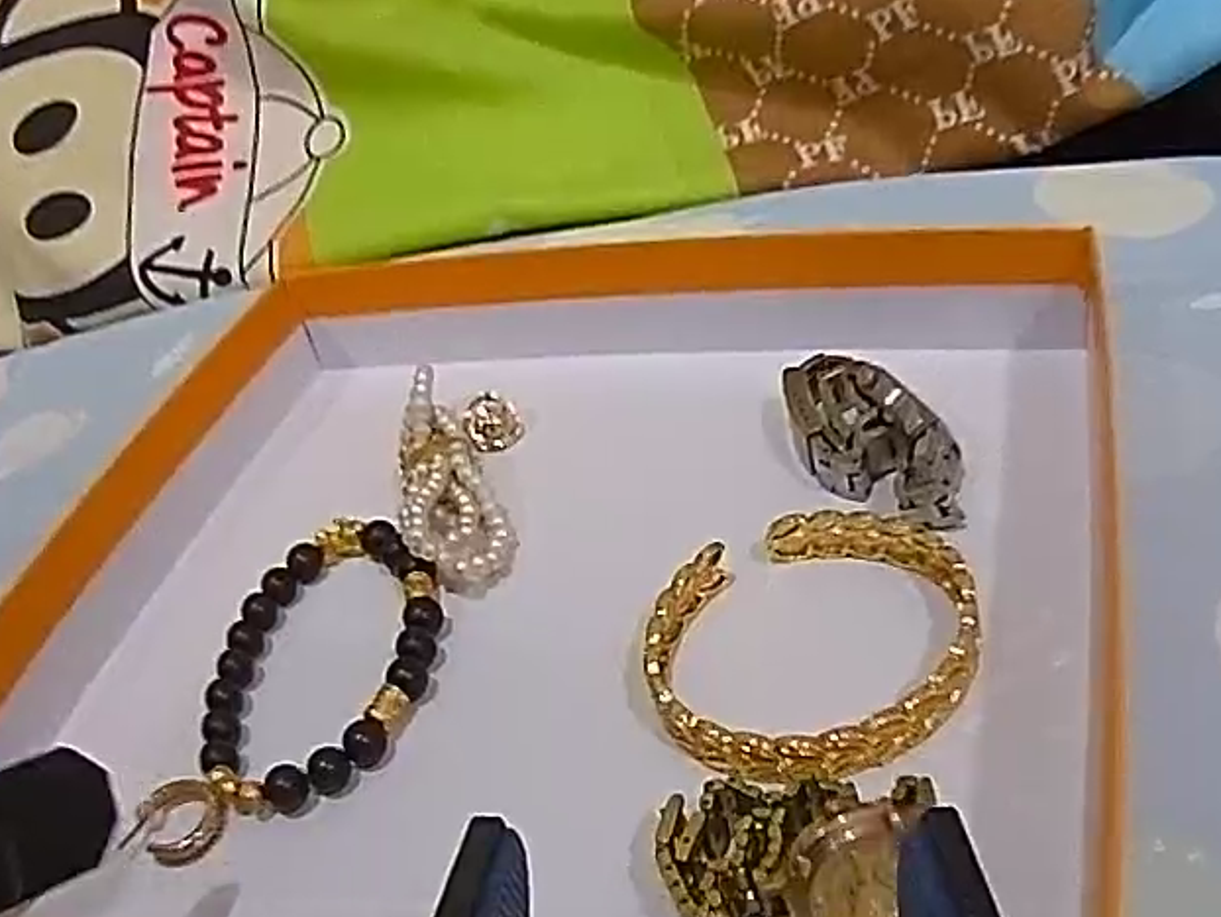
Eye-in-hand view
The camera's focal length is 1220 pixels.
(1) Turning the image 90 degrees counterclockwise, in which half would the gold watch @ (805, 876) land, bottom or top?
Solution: top
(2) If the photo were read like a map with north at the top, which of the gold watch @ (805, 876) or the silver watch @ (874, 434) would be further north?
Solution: the silver watch
